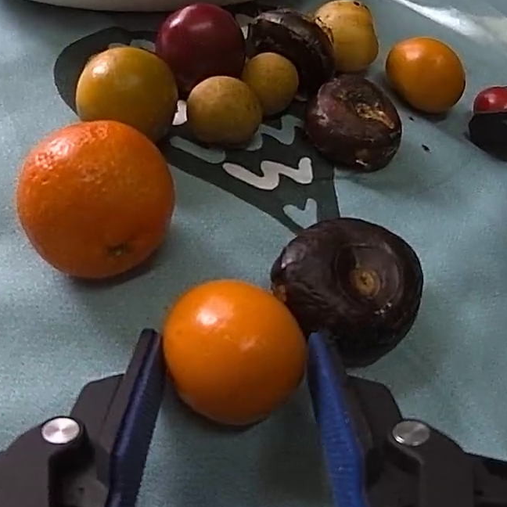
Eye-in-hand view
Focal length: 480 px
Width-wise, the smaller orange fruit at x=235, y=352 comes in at 3.2 centimeters.
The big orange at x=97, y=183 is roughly 4.4 centimeters across.
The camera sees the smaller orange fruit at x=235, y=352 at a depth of 10.4 centimeters.
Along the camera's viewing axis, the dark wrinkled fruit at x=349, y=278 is 13.4 centimeters out.
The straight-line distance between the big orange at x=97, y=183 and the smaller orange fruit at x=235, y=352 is 5.4 centimeters.
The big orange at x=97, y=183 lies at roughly 11.8 centimeters from the camera.
